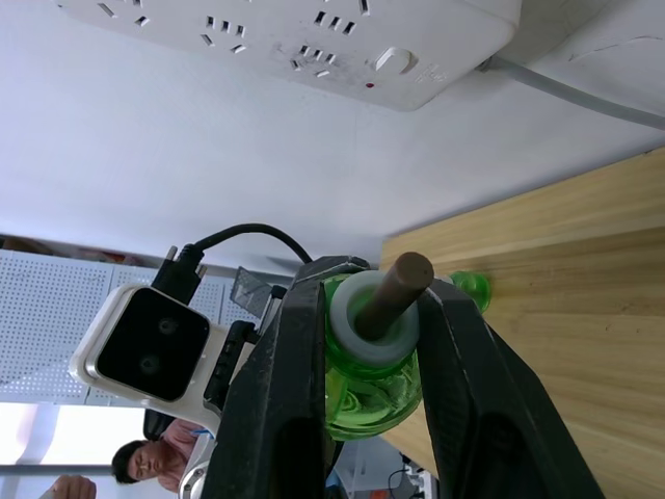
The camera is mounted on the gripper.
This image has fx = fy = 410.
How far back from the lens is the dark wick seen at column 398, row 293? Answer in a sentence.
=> From the lens, the dark wick seen at column 398, row 293 is about 73 mm away.
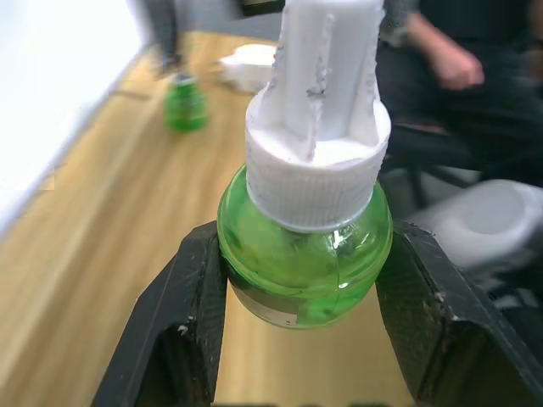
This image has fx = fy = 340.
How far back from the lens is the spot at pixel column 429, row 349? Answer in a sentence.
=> From the lens, the spot at pixel column 429, row 349 is about 62 mm away.
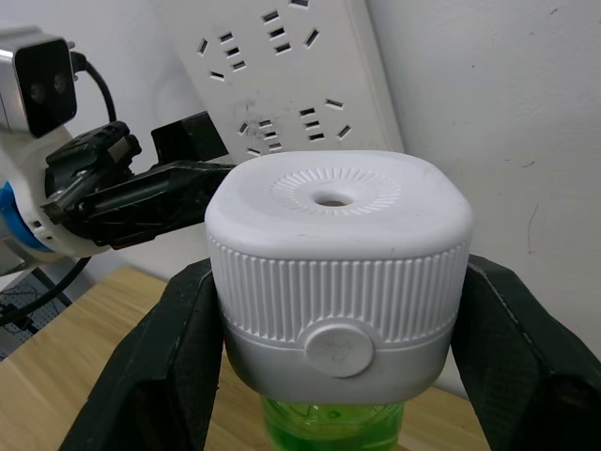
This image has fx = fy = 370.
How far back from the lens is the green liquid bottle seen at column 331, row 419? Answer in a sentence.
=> From the lens, the green liquid bottle seen at column 331, row 419 is about 85 mm away.
